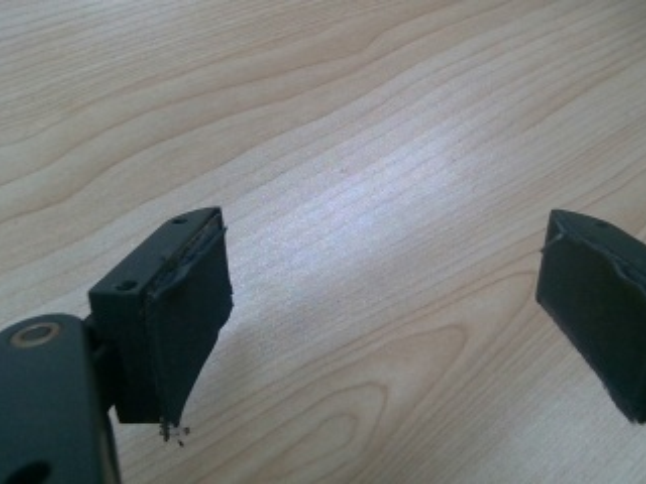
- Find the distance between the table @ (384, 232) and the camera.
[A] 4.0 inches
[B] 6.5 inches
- B
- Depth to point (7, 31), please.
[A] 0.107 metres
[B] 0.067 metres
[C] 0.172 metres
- C
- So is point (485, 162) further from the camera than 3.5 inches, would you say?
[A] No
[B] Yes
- B
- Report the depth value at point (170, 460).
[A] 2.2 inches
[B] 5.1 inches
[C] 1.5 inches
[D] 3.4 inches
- B
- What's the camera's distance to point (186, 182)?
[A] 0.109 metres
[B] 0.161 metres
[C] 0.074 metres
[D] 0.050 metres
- B
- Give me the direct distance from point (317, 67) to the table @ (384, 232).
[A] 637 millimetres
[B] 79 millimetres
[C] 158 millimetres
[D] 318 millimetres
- B
